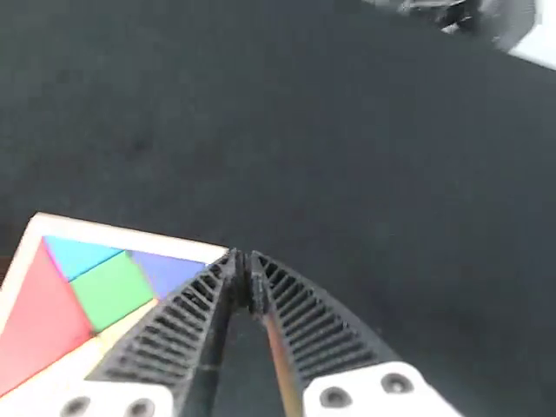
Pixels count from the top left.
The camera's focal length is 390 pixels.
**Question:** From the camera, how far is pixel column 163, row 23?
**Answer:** 325 mm

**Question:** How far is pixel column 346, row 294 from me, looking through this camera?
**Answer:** 260 mm

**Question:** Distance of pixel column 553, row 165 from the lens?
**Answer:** 333 mm

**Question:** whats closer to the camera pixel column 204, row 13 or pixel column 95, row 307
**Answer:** pixel column 95, row 307

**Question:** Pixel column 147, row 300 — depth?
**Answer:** 237 mm

